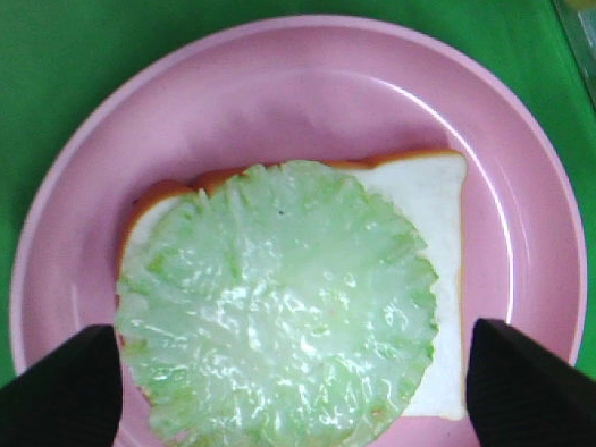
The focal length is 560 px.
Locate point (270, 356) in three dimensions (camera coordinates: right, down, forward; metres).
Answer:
(-0.010, 0.049, 0.206)

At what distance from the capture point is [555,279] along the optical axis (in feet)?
0.749

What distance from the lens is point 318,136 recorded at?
0.701ft

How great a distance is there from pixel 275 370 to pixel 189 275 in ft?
0.157

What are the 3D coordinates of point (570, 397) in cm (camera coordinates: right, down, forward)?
(4.1, 2.6, 8.6)

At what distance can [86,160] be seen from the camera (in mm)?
181

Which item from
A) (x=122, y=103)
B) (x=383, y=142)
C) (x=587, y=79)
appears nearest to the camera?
(x=122, y=103)

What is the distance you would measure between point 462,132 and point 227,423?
14.1 centimetres

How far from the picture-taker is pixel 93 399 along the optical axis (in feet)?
0.344

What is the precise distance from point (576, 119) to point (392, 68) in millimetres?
97

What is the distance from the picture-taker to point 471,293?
0.236 meters

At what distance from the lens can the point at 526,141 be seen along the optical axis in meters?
0.210

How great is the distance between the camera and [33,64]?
19.5 cm

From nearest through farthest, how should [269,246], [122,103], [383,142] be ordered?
[122,103], [269,246], [383,142]

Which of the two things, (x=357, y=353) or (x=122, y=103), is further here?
(x=357, y=353)

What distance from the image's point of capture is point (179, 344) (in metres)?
0.200

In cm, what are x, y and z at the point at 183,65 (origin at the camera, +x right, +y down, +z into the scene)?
(-3.6, -5.0, 17.7)

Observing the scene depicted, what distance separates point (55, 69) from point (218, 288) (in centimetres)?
9.6

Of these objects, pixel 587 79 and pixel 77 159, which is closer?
pixel 77 159

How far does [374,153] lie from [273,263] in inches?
2.39

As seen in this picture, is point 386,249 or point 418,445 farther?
point 418,445

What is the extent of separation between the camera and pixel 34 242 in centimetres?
17.8

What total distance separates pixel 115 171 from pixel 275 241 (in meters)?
0.060
